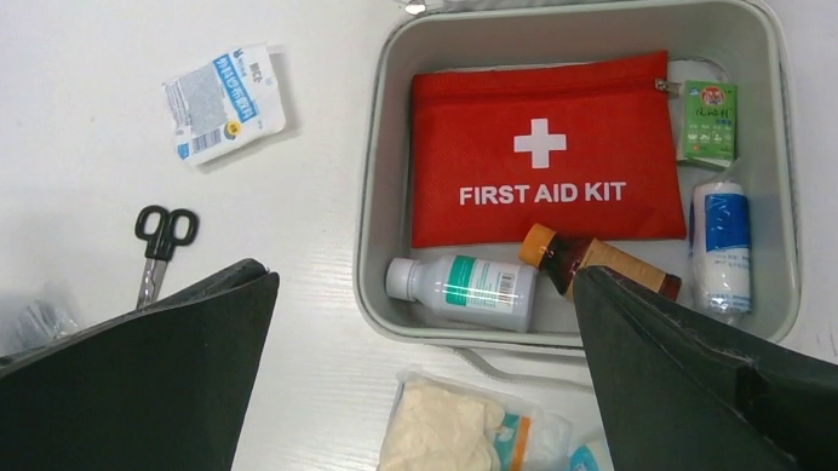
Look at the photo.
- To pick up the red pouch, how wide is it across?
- 4.7 inches
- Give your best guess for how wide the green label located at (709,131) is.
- 1.3 inches
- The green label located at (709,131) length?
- 2.1 inches
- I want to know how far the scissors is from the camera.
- 17.9 inches
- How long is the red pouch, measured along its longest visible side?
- 7.2 inches
